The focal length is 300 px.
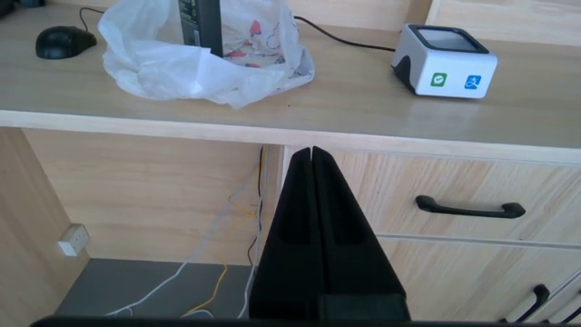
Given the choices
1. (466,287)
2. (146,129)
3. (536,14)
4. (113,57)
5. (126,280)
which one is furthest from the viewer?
(126,280)

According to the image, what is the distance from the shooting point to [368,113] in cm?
32.2

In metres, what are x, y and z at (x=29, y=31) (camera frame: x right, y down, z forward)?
(-0.442, -0.237, 0.514)

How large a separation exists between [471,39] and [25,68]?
0.584m

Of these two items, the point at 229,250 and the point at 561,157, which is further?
the point at 229,250

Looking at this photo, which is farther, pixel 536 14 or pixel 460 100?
pixel 536 14

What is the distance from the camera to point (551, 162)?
0.985 ft

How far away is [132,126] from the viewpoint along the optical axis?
29.5cm

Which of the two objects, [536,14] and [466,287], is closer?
[466,287]

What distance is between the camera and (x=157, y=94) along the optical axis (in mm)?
317

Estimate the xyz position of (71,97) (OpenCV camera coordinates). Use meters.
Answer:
(-0.235, -0.077, 0.326)

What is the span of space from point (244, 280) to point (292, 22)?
1024 millimetres

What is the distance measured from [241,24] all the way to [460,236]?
46.2cm

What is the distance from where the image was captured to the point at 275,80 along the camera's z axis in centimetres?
26.8

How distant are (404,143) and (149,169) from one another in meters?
0.863

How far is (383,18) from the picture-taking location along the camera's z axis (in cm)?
64.1

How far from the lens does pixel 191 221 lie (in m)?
1.085

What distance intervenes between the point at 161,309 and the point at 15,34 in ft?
3.126

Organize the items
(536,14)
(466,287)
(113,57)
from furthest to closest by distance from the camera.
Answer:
(536,14)
(466,287)
(113,57)

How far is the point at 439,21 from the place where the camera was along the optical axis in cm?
55.5

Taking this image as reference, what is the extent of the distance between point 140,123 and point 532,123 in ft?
1.387

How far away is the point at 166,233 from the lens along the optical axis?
3.700 ft

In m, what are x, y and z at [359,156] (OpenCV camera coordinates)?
(0.078, -0.011, 0.308)
